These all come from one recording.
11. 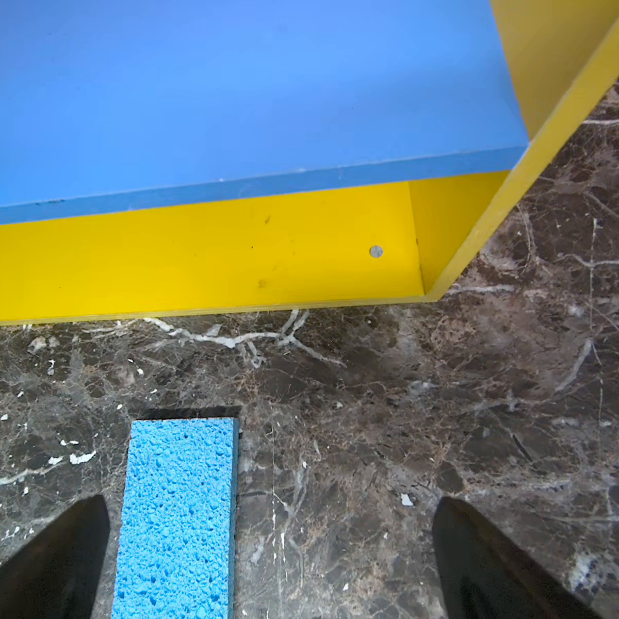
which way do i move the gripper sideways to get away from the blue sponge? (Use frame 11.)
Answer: right
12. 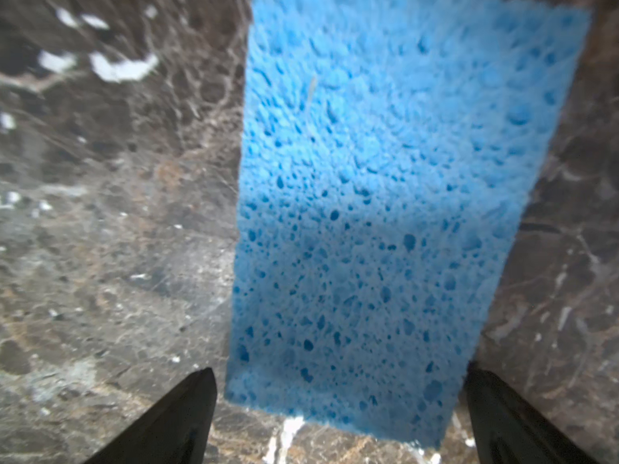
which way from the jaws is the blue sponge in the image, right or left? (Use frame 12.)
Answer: right
